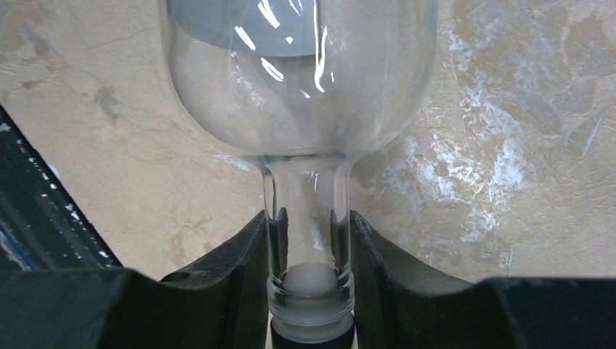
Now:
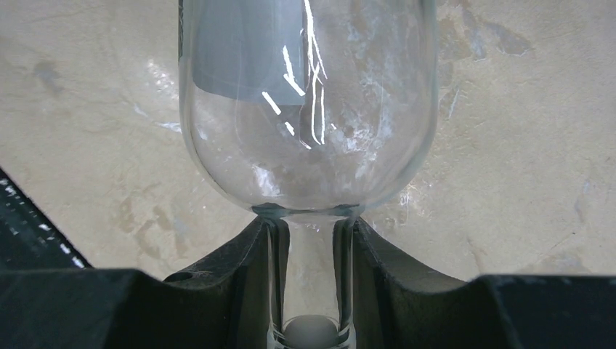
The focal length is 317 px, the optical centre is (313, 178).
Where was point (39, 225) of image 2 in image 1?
[99, 252]
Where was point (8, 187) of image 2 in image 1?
[73, 212]
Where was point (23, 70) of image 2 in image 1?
[86, 96]
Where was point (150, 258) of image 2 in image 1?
hidden
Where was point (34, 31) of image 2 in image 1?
[95, 57]
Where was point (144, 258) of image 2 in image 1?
hidden
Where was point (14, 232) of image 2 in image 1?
[78, 256]
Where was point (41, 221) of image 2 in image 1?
[101, 248]
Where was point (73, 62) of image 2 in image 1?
[129, 88]
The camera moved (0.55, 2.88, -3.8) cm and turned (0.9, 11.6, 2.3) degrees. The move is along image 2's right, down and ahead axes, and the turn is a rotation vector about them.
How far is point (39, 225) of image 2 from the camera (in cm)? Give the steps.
In image 1: (99, 252)
Lens distortion: small
Without the rotation = (99, 252) rotated by (-0.9, -11.6, -2.3) degrees = (-8, 283)
Shift in y = 283 - 225 = 58 px
Pixels from centre = 283 - 178 = 105 px
Depth = (focal length * move down - pixels from centre * move ahead) / shift = (317 * 2.88 - 105 * (-3.8)) / 58 = (912.96 - (-399)) / 58 = 1311.96 / 58 = 22.6 cm
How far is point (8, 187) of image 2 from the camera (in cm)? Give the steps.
In image 1: (73, 212)
Lens distortion: small
Without the rotation = (73, 212) rotated by (-0.9, -11.6, -2.3) degrees = (-47, 238)
Shift in x = -47 - 8 = -55 px
Pixels from centre = -47 - 313 = -360 px
Depth = (focal length * move right - pixels from centre * move ahead) / shift = (317 * 0.55 - (-360) * (-3.8)) / (-55) = (174.35 - 1368) / (-55) = -1193.65 / (-55) = 21.7 cm
